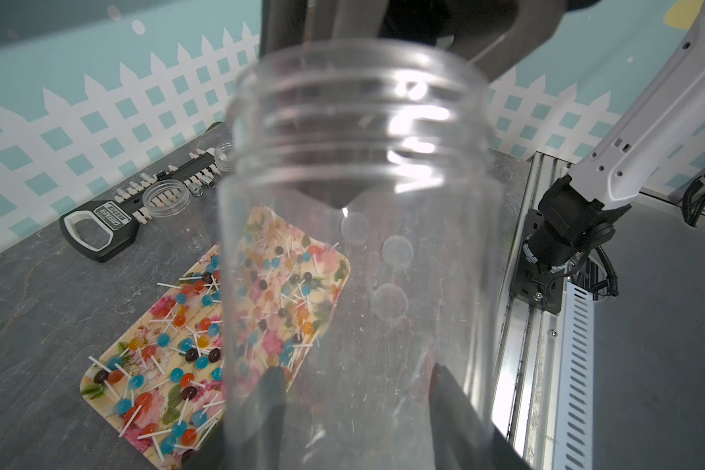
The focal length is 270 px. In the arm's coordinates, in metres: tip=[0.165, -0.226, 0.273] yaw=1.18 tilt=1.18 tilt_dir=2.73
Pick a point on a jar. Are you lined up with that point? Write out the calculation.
Jar: at (357, 247)
Where the gripper would land if lowered straight down: (355, 382)
Gap right in the image: about -0.002 m
Gap up in the image: about 0.010 m
Image right, in the arm's axes = (cos(yaw), sin(yaw)) = (cos(1.18), sin(1.18)) = (0.381, 0.925)
Image up, in the arm's axes = (-sin(yaw), cos(yaw)) = (-0.925, 0.381)
Move = gap right * image right + gap up * image up = -0.002 * (0.381, 0.925) + 0.010 * (-0.925, 0.381) = (-0.010, 0.002) m
New position = tip + move = (0.165, -0.226) + (-0.010, 0.002) = (0.155, -0.224) m
Distance to move = sqrt((-0.010)^2 + 0.002^2) = 0.010 m
Lined up (within 0.02 m)? 0.010 < 0.02, so yes
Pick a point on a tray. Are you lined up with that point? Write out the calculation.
Tray: at (91, 387)
Where the gripper would land if lowered straight down: (355, 382)
Gap right in the image: about -0.290 m
Gap up in the image: about 0.050 m
Image right, in the arm's axes = (cos(yaw), sin(yaw)) = (cos(1.18), sin(1.18)) = (0.381, 0.925)
Image up, in the arm's axes = (-sin(yaw), cos(yaw)) = (-0.925, 0.381)
Move = gap right * image right + gap up * image up = -0.290 * (0.381, 0.925) + 0.050 * (-0.925, 0.381) = (-0.157, -0.249) m
New position = tip + move = (0.165, -0.226) + (-0.157, -0.249) = (0.008, -0.475) m
Distance to move = sqrt((-0.157)^2 + (-0.249)^2) = 0.294 m
Lined up (within 0.02 m)? 0.294 >= 0.02, so no
